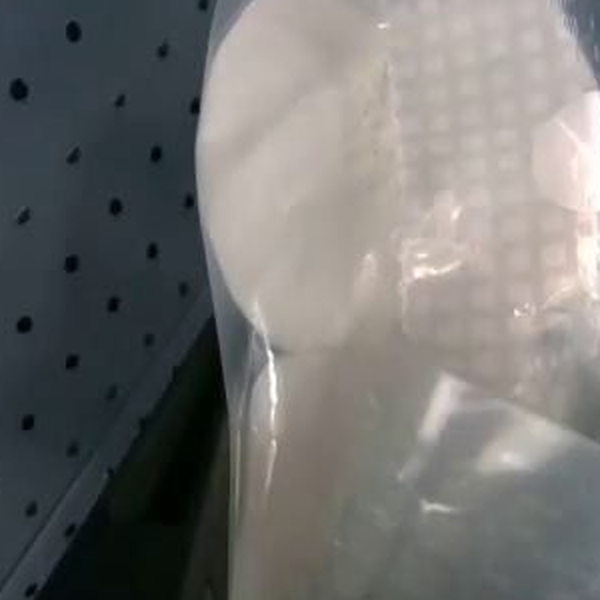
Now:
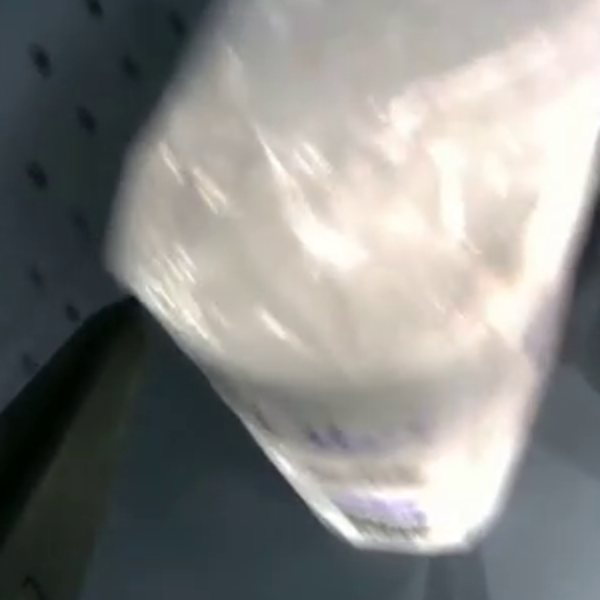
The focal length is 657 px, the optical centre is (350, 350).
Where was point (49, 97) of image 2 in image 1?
[77, 287]
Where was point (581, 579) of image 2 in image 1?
out of view
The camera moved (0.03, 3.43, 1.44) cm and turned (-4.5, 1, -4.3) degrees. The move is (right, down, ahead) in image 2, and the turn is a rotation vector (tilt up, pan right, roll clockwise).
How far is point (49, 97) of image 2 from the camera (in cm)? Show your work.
In image 1: (77, 287)
Lens distortion: small
Without the rotation = (77, 287) rotated by (4.5, -1, 4.3) degrees = (68, 213)
Disparity in y = 213 - 97 = 116 px
Pixels from centre = 213 - 350 = -137 px
Depth = (focal length * move down - pixels from centre * move ahead) / disparity = (657 * 3.43 - (-137) * 1.44) / 116 = (2253.51 - (-197.28)) / 116 = 2450.79 / 116 = 21.1 cm
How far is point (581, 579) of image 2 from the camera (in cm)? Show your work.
In image 1: out of view, so can't triangulate
Estimated depth ≈ 21.3 cm
